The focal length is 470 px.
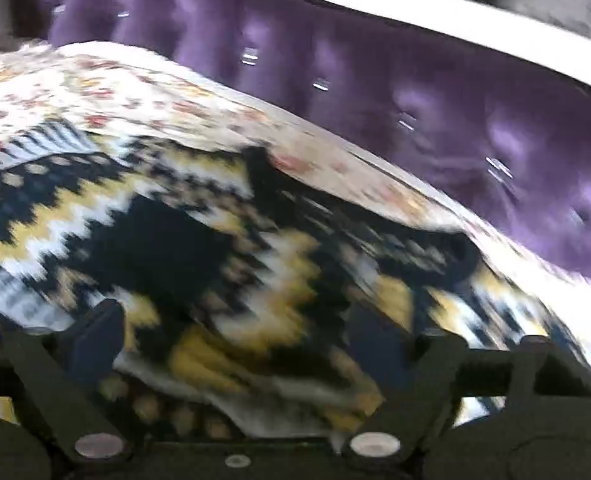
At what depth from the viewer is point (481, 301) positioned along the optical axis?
0.962 feet

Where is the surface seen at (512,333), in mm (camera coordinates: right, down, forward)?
(139, 61, 272)

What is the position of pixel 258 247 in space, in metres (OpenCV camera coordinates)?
(-0.020, 0.004, 0.254)

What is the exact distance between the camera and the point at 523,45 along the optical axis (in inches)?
14.21

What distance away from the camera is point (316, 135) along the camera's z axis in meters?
0.423

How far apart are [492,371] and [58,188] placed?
23.4cm

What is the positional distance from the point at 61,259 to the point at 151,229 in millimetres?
53

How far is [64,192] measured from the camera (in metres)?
0.236

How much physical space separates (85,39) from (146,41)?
9.8 cm

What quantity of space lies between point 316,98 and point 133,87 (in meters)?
0.183

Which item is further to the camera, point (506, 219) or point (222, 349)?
point (506, 219)

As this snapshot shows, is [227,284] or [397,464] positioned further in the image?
[227,284]

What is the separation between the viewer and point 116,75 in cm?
43.4

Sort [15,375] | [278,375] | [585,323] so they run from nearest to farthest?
[15,375] → [278,375] → [585,323]

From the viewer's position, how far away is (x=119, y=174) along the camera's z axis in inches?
10.98

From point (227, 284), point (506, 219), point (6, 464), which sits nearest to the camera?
point (6, 464)

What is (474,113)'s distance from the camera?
1.238 ft

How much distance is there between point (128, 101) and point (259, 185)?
0.173 m

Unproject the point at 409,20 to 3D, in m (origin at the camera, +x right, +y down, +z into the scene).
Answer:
(0.115, -0.208, 0.407)

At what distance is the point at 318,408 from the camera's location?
18.9 centimetres

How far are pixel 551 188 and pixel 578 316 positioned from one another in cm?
10.9

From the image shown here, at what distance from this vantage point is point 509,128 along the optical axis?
36.4 cm

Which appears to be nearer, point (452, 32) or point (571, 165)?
point (571, 165)
